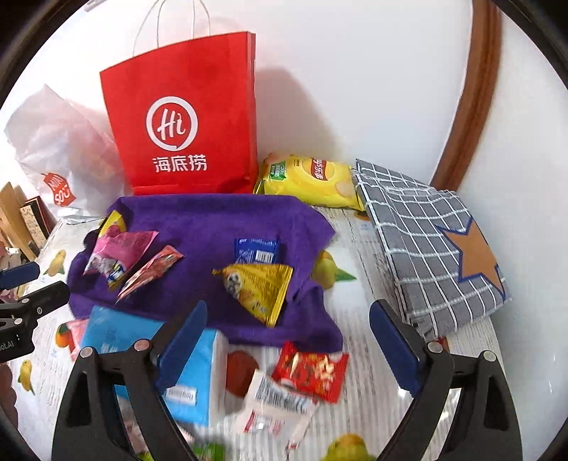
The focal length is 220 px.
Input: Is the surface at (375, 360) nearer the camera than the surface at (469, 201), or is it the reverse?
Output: surface at (375, 360)
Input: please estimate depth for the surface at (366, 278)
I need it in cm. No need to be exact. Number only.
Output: 27
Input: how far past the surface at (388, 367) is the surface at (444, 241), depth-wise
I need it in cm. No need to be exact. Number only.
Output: 12
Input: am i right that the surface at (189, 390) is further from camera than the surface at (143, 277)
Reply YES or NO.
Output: NO.
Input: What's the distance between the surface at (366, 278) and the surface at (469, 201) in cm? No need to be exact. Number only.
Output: 37
